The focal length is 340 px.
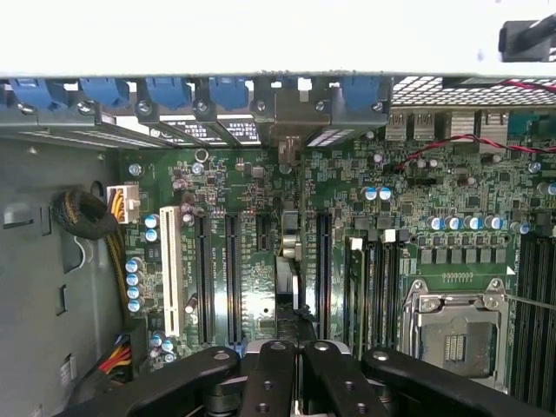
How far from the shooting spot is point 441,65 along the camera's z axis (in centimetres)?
7.8

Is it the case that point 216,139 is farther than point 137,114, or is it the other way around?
point 216,139

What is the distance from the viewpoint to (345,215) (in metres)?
0.233

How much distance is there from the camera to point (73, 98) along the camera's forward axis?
0.116 meters

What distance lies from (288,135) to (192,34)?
0.084m

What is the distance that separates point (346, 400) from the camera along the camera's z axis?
7.6 centimetres

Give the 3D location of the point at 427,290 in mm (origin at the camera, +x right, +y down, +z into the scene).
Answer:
(106, 55, 239)

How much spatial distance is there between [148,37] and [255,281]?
0.183 metres

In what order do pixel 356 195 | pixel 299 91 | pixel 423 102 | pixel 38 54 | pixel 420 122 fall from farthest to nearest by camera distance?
pixel 356 195
pixel 420 122
pixel 423 102
pixel 299 91
pixel 38 54

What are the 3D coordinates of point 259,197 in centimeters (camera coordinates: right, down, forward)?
(-1.2, -1.0, 23.1)

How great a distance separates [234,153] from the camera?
0.228 meters

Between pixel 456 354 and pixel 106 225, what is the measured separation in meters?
0.248

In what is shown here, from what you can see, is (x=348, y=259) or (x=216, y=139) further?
(x=348, y=259)

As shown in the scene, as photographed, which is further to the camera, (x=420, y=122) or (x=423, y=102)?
(x=420, y=122)

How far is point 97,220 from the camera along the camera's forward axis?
0.182 metres

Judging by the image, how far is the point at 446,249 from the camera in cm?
23.3

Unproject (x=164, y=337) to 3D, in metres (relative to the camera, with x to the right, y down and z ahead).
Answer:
(-0.078, 0.087, 0.237)

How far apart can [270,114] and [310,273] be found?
0.460 ft

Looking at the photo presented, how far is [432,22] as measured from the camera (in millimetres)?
77

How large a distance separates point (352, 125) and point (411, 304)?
6.48 inches

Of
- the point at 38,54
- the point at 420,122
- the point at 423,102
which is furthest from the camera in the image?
the point at 420,122

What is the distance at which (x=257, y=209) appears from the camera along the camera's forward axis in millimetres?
232

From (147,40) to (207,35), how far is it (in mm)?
14
